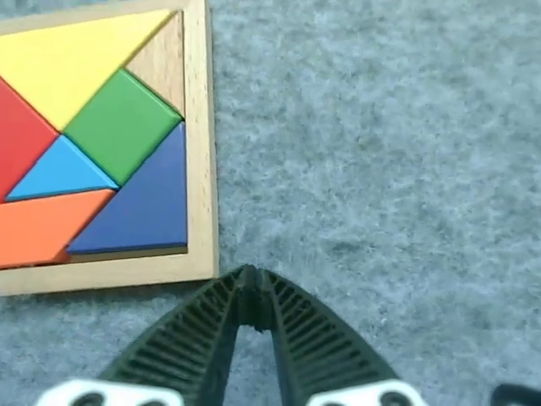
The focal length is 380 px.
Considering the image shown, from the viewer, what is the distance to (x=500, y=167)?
140 mm

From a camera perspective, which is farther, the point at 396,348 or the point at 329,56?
the point at 329,56

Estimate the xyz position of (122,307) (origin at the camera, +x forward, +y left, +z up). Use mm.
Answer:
(144, 59, -39)

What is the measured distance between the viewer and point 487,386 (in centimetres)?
12.4

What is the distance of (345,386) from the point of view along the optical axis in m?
0.08

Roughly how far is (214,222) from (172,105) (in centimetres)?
5.0

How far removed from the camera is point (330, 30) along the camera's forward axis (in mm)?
161

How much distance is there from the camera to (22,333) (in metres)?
0.15

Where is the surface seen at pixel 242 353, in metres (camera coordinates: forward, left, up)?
(0.135, 0.013, -0.053)

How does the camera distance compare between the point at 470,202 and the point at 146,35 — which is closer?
the point at 470,202

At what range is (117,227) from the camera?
0.468 feet

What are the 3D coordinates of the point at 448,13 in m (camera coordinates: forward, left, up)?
(0.156, -0.069, 0.077)

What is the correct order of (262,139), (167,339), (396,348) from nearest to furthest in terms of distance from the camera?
(167,339) → (396,348) → (262,139)

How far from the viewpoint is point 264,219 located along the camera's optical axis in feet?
0.48

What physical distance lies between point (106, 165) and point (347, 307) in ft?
0.34

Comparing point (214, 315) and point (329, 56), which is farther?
point (329, 56)

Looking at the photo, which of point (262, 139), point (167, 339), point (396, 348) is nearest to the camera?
point (167, 339)

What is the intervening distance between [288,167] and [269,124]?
0.02 m

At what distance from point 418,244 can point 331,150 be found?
0.05 metres

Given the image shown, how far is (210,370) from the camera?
0.279 feet

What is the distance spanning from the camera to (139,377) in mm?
78
